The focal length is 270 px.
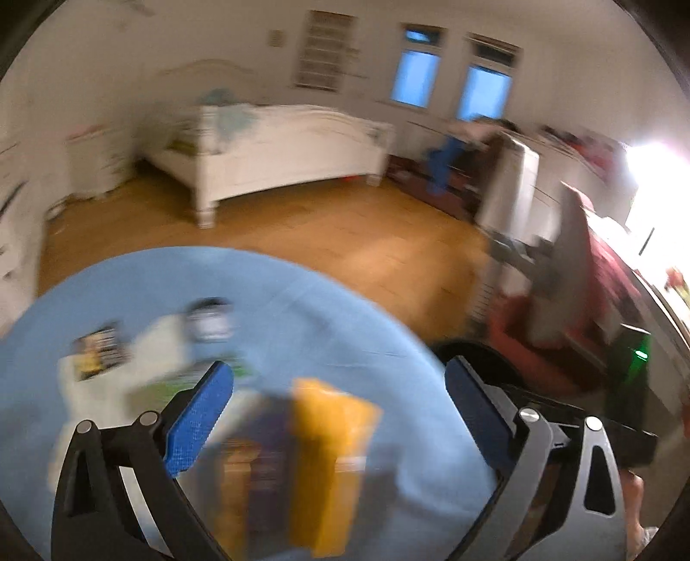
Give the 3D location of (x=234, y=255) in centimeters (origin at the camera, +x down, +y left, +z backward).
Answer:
(-4.2, 13.3, -32.1)

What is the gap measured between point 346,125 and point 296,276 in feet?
6.489

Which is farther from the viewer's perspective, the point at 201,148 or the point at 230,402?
the point at 201,148

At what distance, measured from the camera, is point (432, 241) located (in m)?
1.871

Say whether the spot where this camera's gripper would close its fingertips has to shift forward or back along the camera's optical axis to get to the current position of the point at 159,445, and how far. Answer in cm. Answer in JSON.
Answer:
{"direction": "back", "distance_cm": 7.5}

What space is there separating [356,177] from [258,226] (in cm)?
157.6

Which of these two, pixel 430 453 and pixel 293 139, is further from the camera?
pixel 293 139

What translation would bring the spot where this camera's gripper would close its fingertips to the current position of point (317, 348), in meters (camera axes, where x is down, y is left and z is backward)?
(0.022, 0.020, -0.117)

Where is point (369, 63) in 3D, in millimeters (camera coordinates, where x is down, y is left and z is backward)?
(-3284, -445, -2829)

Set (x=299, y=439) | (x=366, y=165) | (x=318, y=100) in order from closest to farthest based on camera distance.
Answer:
1. (x=299, y=439)
2. (x=366, y=165)
3. (x=318, y=100)

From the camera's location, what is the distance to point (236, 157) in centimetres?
128.5

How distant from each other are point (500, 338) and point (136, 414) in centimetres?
74.0

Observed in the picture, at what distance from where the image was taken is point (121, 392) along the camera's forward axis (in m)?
0.158

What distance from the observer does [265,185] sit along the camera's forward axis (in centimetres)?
161.0

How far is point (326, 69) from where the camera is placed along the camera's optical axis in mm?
2923

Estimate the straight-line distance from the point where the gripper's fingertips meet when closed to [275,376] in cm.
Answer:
11.0

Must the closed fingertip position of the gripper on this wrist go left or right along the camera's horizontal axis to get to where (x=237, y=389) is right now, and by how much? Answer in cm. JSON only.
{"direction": "left", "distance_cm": 8.4}

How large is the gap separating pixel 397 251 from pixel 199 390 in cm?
162.7

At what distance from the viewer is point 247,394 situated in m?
0.198

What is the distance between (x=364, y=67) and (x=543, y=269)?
13.142 ft

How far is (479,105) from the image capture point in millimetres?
2332

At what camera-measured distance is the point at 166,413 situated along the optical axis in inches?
2.64

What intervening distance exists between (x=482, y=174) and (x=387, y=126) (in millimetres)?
1089

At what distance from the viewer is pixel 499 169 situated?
2051 mm

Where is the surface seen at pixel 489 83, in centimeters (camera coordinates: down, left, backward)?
(-248.8, -183.3, -210.4)

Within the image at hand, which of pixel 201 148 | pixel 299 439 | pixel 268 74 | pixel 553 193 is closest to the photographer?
pixel 299 439

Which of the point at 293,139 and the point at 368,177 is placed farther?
the point at 368,177
